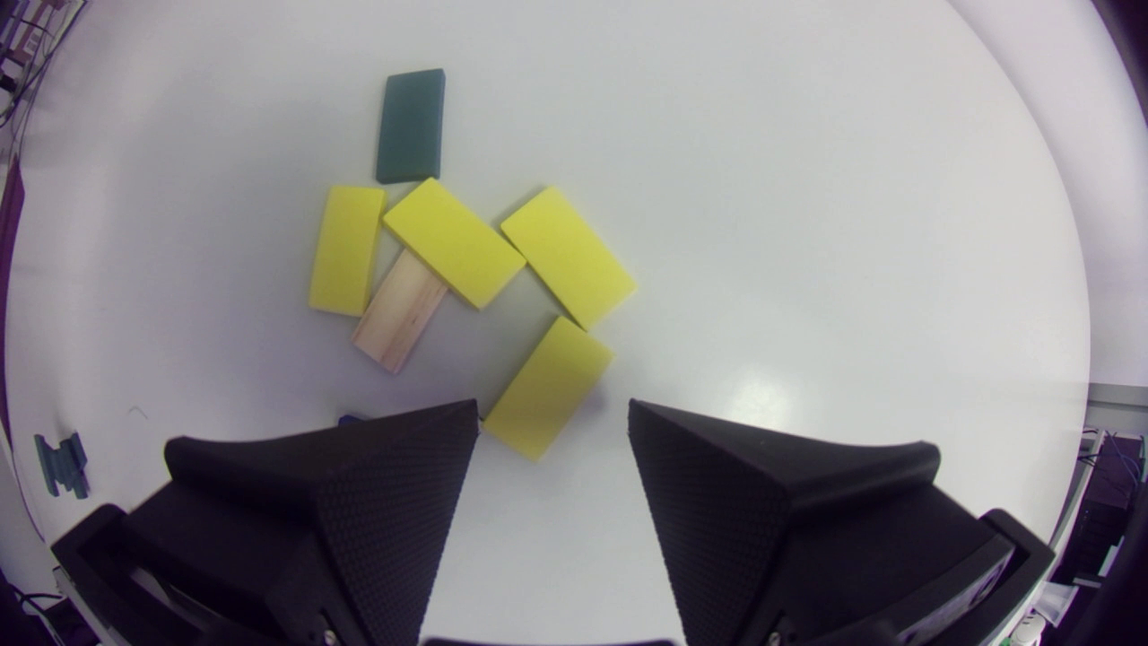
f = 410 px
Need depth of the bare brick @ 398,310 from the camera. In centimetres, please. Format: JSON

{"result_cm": 12.0}

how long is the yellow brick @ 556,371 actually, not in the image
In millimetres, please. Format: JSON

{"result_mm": 42}

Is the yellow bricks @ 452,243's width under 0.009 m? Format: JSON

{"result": false}

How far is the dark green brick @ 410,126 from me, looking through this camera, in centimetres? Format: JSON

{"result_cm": 12.1}

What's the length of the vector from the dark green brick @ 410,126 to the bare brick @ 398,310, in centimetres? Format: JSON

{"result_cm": 6.1}

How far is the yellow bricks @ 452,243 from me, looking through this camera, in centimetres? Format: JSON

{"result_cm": 11.8}

